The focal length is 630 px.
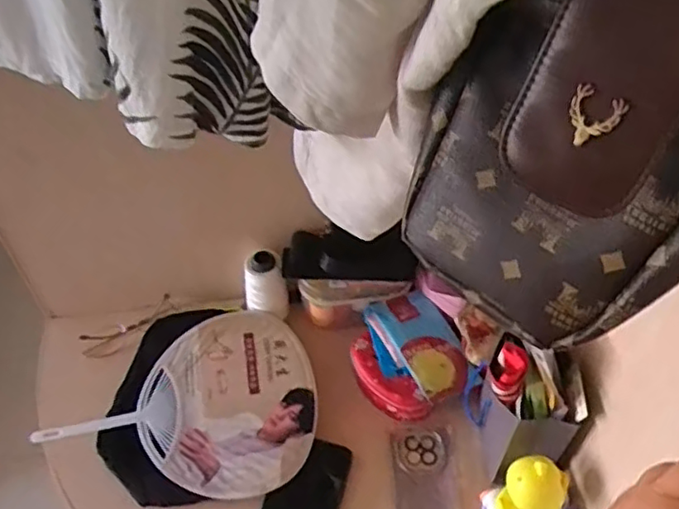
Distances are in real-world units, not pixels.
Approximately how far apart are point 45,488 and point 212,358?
44.99 inches

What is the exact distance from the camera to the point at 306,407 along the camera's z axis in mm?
716

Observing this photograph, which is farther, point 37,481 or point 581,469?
point 37,481

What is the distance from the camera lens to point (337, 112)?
1.136 feet

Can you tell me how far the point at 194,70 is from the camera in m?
0.41

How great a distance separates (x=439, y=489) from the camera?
697 mm

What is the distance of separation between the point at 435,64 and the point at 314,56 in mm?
63

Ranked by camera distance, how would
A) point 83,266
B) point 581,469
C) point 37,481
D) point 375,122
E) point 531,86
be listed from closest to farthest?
point 531,86 < point 375,122 < point 581,469 < point 83,266 < point 37,481

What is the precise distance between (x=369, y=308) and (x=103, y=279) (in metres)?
0.48

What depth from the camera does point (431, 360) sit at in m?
0.74

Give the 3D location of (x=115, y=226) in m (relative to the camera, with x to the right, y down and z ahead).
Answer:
(-0.339, -0.042, 0.957)

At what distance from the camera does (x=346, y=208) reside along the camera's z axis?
501 mm

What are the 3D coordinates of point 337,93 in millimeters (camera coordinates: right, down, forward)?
(-1, -85, 333)

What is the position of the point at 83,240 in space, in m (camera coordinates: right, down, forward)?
(-0.401, -0.021, 0.994)

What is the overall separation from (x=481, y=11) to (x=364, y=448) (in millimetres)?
570

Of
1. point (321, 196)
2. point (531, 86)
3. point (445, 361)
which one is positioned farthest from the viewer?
point (445, 361)

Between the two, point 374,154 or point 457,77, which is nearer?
point 457,77

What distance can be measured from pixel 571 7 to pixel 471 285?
141 millimetres

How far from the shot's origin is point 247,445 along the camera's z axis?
69.5 cm

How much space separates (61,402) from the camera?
79.3 centimetres

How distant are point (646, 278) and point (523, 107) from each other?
0.312ft

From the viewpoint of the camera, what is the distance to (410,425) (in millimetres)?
740

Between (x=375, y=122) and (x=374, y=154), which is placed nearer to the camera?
(x=375, y=122)
